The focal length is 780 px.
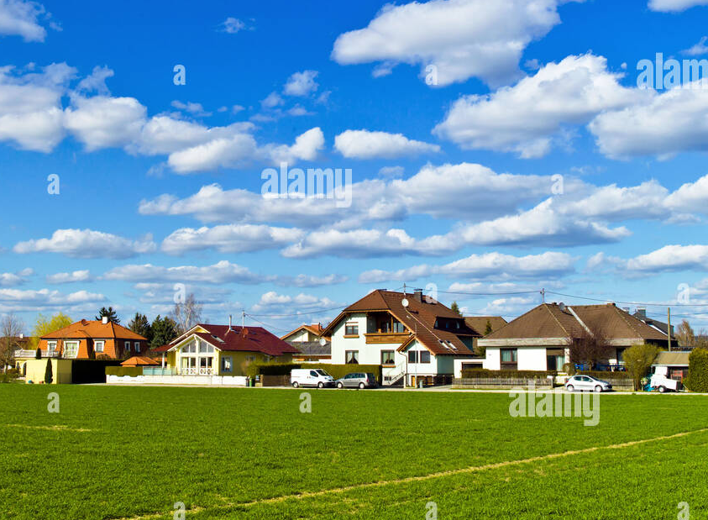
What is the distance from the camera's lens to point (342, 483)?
13921 mm

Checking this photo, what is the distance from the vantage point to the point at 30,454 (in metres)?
17.4

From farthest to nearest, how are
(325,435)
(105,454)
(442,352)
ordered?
(442,352)
(325,435)
(105,454)

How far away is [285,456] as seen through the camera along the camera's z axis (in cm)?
1757

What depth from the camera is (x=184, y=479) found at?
46.2ft

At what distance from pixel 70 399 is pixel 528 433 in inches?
1199

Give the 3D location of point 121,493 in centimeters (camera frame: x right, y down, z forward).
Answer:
(-372, 372, 1248)

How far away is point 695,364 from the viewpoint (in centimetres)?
5973

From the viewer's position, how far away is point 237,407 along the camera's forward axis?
38.5 m

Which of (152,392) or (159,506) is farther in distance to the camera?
(152,392)

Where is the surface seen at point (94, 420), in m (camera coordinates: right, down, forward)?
(-9.29, 5.74, 27.80)

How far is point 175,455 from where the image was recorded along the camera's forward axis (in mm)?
17519

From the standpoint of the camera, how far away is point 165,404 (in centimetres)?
3970

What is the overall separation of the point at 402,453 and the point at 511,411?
1689cm

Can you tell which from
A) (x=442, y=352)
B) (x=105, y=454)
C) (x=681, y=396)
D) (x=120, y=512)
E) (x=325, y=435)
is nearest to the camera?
(x=120, y=512)

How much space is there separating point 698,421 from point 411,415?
34.1 ft

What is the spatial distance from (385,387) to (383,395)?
60.9 ft

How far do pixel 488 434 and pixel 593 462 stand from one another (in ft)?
20.2

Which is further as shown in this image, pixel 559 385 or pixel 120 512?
pixel 559 385

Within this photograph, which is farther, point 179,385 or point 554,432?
point 179,385

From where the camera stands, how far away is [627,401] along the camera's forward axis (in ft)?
146

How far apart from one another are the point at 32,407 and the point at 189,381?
140 ft

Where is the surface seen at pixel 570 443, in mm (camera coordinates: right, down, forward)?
(5522, 4699, 20702)
